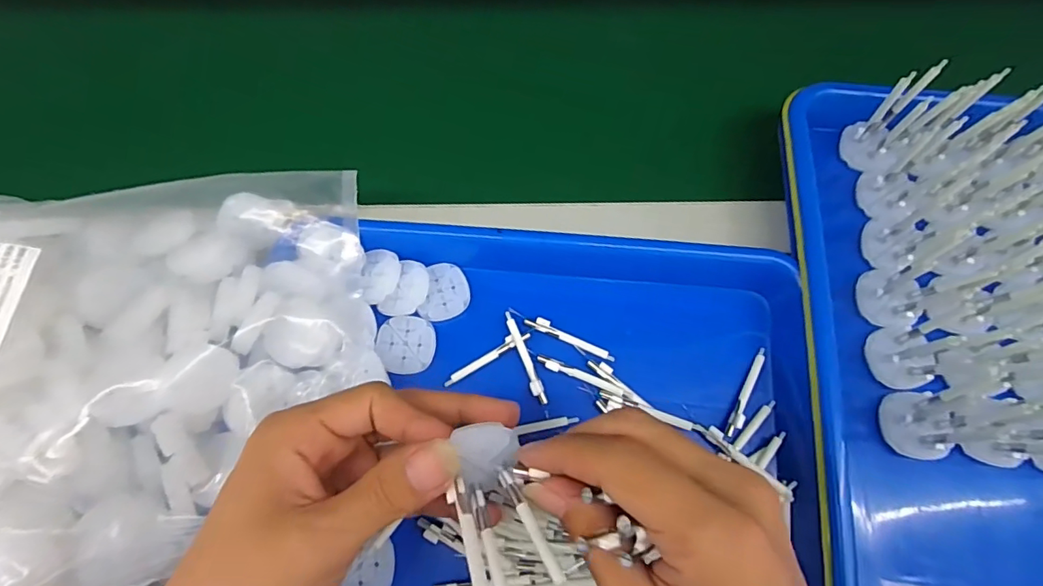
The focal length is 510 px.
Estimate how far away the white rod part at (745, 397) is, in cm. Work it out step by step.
Edges: (764, 348), (729, 436)
True size ≈ 5.5 cm
Apparent size = √((764 − 729)² + (436 − 348)²) = 95 px
Depth = focal length × true size / apparent size = 510 × 5.5 / 95 = 29.5 cm
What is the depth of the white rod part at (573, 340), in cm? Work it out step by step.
Edges: (528, 319), (613, 361)
True size ≈ 5.9 cm
Apparent size = √((613 − 528)² + (361 − 319)²) = 95 px
Depth = focal length × true size / apparent size = 510 × 5.9 / 95 = 31.7 cm
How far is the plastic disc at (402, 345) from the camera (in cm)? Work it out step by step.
Edges: (375, 345), (436, 345)
True size ≈ 3.7 cm
Apparent size = 436 − 375 = 61 px
Depth = focal length × true size / apparent size = 510 × 3.7 / 61 = 30.9 cm
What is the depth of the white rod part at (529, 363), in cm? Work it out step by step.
Edges: (508, 311), (542, 404)
True size ≈ 6.0 cm
Apparent size = √((542 − 508)² + (404 − 311)²) = 99 px
Depth = focal length × true size / apparent size = 510 × 6.0 / 99 = 30.9 cm
